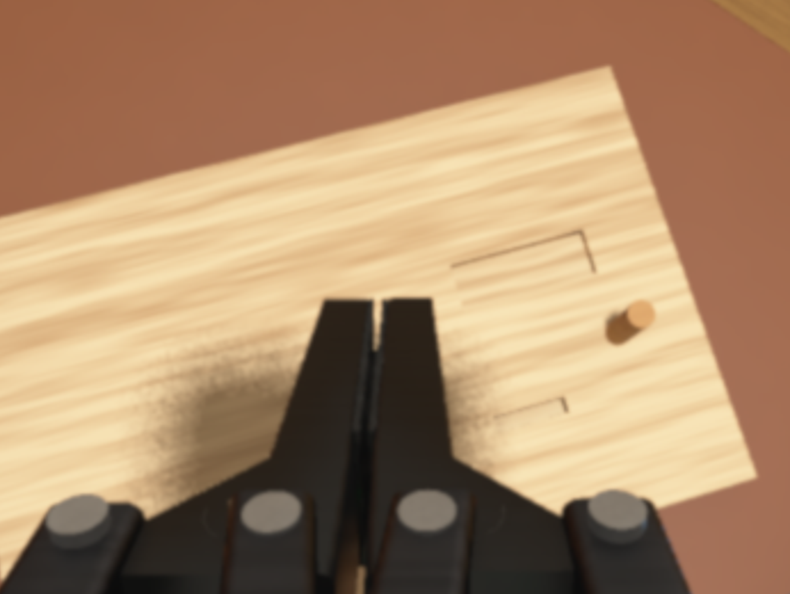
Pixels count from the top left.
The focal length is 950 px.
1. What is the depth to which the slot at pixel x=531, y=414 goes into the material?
6 mm
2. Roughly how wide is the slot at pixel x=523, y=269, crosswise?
13 mm
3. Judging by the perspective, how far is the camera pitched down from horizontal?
78°
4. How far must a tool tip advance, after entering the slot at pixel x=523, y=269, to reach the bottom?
4 mm
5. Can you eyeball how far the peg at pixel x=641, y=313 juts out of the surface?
26 mm
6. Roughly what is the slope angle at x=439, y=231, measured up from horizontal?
0°
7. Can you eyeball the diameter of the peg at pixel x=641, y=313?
7 mm
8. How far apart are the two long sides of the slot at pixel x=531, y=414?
4 mm
